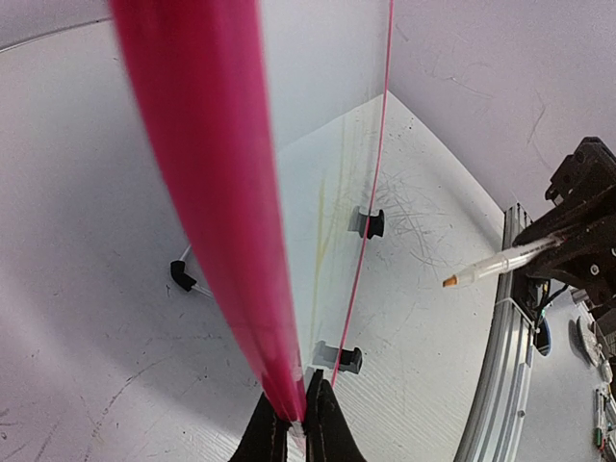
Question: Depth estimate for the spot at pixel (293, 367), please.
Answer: The camera is 6cm from the spot at pixel (293, 367).

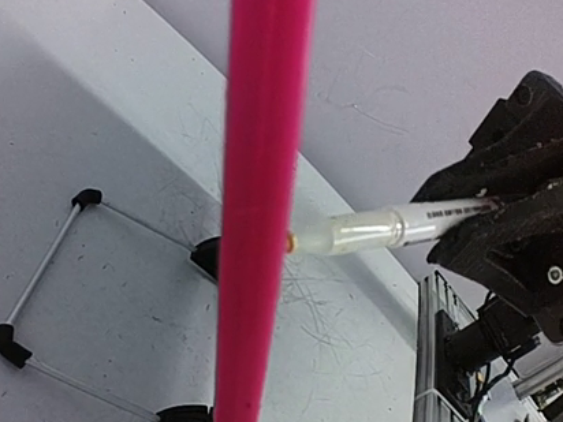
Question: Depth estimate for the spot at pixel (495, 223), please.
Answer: The camera is 12cm from the spot at pixel (495, 223).

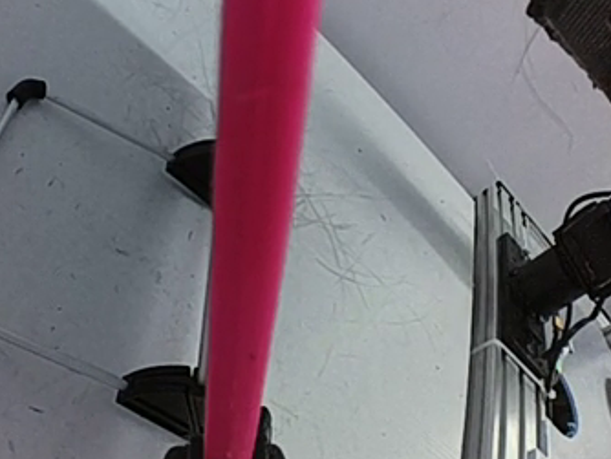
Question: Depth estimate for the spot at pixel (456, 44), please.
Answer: The camera is 71cm from the spot at pixel (456, 44).

